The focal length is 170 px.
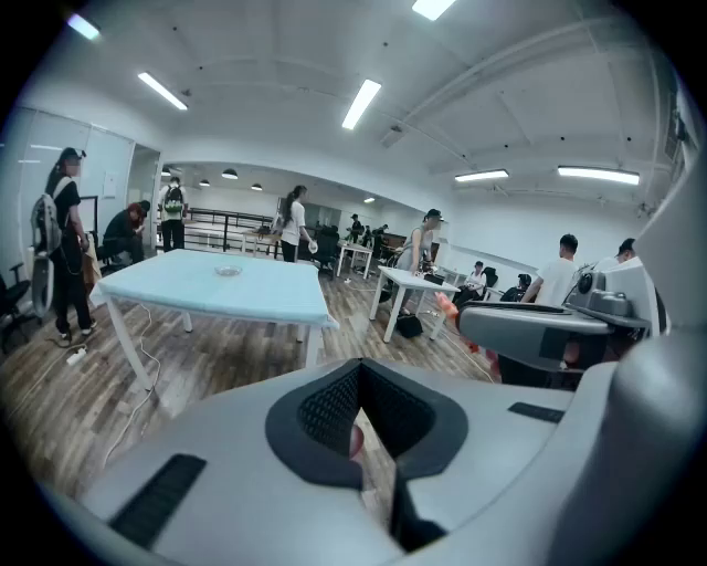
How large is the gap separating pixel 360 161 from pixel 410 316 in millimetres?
3291

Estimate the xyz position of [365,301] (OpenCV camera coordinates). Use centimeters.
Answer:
(16.0, 31.6, 256.5)

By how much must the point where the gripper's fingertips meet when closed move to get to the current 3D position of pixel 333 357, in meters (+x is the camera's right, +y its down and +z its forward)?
(-0.192, 0.598, 1.224)

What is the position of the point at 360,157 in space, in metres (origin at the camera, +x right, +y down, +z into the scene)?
(0.127, -2.664, 3.122)

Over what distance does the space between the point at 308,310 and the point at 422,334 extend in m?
1.720

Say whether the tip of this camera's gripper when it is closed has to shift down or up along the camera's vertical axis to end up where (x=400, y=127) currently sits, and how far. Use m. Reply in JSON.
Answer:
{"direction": "up", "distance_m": 2.195}

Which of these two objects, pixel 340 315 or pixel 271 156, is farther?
pixel 271 156

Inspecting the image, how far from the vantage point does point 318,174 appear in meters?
3.059

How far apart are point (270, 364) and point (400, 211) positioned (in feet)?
18.021

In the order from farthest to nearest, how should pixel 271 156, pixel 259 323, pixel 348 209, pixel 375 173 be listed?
pixel 348 209 → pixel 375 173 → pixel 271 156 → pixel 259 323

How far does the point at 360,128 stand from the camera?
2759mm

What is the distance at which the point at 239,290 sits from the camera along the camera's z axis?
68.6cm

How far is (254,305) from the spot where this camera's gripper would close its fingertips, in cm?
65.0

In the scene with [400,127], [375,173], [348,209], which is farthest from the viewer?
[348,209]

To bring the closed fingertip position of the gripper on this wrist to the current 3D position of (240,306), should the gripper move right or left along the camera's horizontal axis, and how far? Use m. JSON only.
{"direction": "left", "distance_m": 0.459}

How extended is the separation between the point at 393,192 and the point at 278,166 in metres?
2.569

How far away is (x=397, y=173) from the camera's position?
344.2 cm

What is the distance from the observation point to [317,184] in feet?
16.027

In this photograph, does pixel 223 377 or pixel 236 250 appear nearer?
pixel 223 377

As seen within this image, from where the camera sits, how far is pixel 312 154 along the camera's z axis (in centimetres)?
286.3

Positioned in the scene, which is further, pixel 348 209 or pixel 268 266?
pixel 348 209

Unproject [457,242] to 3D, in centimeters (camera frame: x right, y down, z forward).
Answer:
(261.3, -97.1, 379.2)

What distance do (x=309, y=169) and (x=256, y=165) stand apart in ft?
3.559

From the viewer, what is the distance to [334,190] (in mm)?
5043

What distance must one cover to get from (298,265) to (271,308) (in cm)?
64.7

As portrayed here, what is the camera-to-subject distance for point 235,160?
248.8 centimetres

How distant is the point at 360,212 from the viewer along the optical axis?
17.485 ft
